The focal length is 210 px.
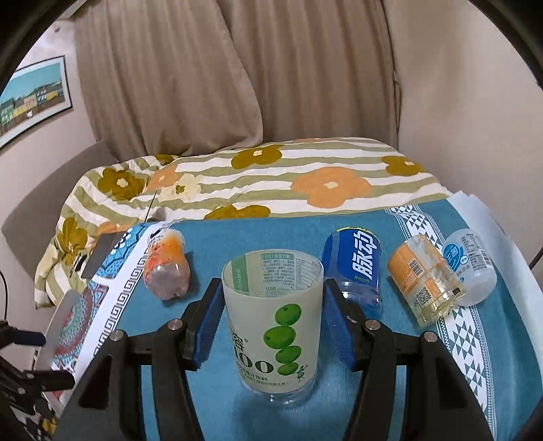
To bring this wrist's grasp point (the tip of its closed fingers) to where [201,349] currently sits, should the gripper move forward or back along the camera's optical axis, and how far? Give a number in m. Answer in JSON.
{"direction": "back", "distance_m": 0.062}

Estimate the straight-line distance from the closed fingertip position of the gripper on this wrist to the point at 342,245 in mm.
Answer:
88

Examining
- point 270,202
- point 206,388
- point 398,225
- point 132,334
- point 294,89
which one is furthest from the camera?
point 294,89

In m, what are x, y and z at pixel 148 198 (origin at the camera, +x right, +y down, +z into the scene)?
(-0.621, -0.167, 0.911)

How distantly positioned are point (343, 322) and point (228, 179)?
2.912 feet

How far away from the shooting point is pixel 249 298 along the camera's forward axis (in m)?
0.09

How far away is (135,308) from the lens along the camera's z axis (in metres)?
0.23

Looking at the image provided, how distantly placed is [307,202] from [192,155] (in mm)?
1096

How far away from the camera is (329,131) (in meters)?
1.22

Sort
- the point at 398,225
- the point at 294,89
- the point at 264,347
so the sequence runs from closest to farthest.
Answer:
the point at 264,347 < the point at 398,225 < the point at 294,89

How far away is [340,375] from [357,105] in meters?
1.42

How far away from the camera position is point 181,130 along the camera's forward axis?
4.101 ft

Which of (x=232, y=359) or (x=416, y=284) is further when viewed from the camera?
(x=232, y=359)

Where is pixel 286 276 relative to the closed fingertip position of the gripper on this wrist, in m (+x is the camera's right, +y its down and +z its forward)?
(0.008, -0.008, 0.000)

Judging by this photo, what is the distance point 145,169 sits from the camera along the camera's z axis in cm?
116.9

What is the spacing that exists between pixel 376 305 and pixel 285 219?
0.685 feet

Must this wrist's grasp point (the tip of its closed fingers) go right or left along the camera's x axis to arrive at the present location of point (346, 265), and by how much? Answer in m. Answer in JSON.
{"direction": "right", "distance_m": 0.061}

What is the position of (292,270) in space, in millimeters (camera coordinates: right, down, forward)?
(13, 25, 128)

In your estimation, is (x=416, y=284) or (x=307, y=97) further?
(x=307, y=97)

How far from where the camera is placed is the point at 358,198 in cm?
64.0

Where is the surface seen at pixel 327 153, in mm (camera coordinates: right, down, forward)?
(265, -374, 926)

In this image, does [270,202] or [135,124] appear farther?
[135,124]

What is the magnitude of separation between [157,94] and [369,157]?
136.1 centimetres

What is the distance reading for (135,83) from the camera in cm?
92.1

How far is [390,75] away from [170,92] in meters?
1.40

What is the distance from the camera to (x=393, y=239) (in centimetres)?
25.4

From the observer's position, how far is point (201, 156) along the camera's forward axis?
1.14 meters
